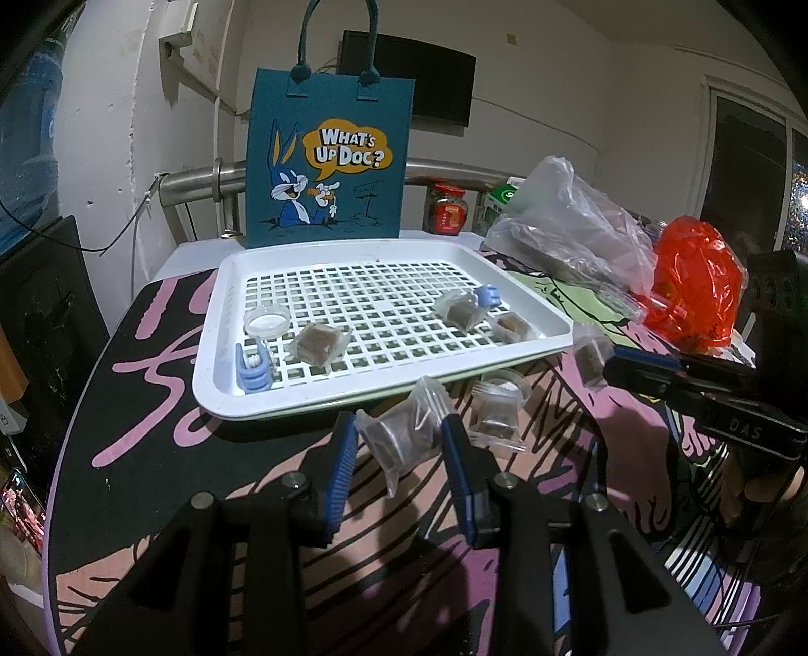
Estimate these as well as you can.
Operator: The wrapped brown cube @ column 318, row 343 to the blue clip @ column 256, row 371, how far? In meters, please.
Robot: Around 0.05 m, point to point.
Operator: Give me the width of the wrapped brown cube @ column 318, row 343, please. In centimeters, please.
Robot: Looks like 4 cm.
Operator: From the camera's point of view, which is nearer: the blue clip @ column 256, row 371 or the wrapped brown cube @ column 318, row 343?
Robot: The blue clip, it seems.
